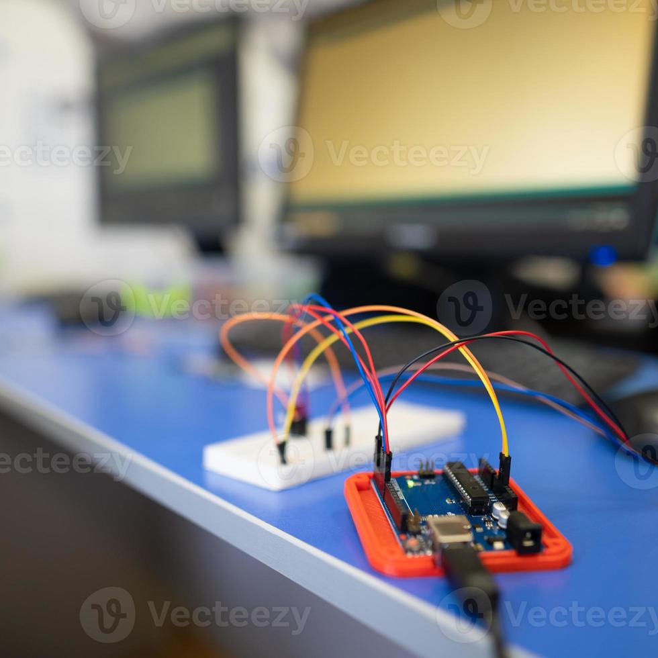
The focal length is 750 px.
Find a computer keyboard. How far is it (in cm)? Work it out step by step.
Position in the image: (487, 355)
Opposite edges: (229, 334), (636, 370)
Span in pixels = sqrt((636 - 229)**2 + (370 - 334)**2) = 409 px
Real span ~ 29.8 cm
Distance from the camera = focal length * real span / span in pixels = 750 * 29.8 / 409 = 54.6 cm
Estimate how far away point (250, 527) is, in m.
0.330
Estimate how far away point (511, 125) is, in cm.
61.5
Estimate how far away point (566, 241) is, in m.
0.565
